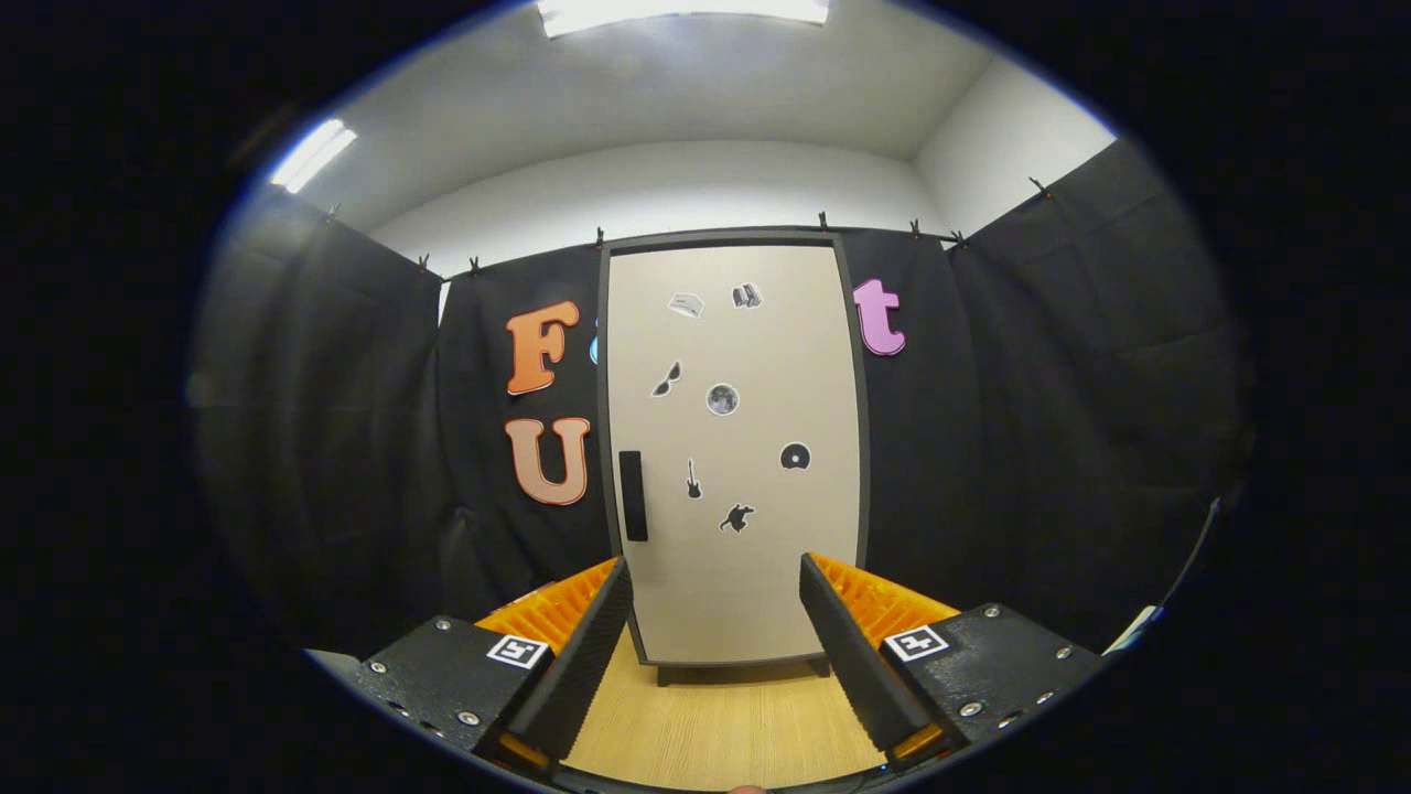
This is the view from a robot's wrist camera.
The tall shoe cabinet at x=732, y=452 from the black vertical handle at x=633, y=494, distance? (in cm)
Answer:
15.3 centimetres
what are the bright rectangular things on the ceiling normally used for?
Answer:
they're used to light up the room.
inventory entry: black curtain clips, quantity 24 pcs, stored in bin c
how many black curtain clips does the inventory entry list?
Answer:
the entry lists 24 pcs of black curtain clips.
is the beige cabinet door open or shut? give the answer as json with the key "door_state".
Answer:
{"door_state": "shut"}
Before I do anything, I need to know how wide the tall shoe cabinet at x=732, y=452 is. (in cm)
Answer:
36.7 centimetres
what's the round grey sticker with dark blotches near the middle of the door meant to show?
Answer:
the moon
